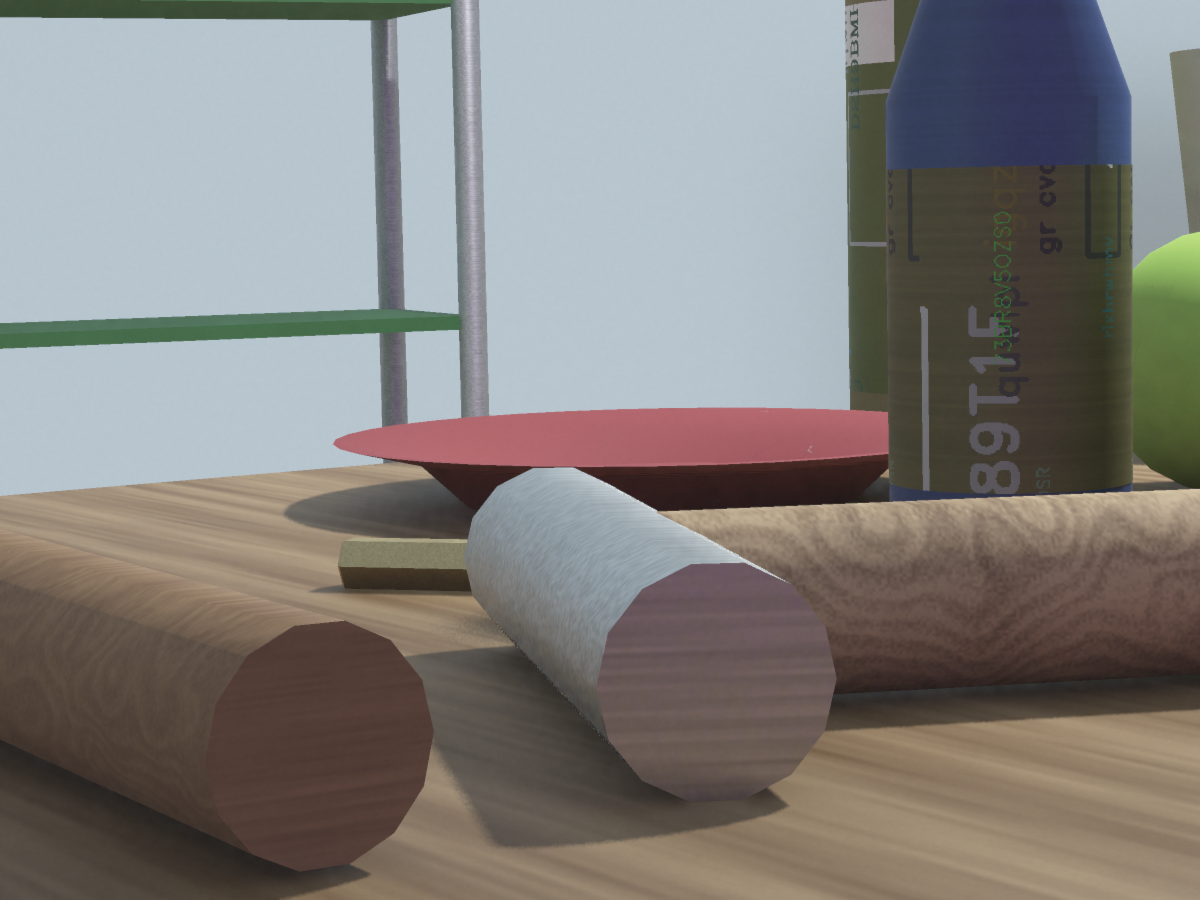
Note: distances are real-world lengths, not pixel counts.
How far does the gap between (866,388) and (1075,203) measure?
242mm

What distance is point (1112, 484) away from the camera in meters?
0.460

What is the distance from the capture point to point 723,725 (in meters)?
0.294

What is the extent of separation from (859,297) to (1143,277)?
134 mm

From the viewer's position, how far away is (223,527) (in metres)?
0.556

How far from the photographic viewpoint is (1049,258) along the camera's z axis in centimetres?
45.1

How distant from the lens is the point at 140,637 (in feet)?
0.914

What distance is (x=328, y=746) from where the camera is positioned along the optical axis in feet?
0.867

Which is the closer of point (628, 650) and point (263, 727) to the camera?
point (263, 727)

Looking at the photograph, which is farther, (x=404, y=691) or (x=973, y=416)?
(x=973, y=416)

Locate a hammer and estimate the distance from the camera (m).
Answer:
(882, 585), 0.341 m

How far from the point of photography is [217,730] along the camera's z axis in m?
0.258

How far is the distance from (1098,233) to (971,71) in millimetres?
35

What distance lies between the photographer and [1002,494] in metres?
0.455

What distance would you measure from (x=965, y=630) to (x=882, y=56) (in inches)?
13.98

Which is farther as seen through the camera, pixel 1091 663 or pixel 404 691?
pixel 1091 663

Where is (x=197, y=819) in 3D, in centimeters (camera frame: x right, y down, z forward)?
(-4.0, 3.7, 26.8)

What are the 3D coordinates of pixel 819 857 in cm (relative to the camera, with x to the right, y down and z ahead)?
(2.2, 4.1, 26.9)
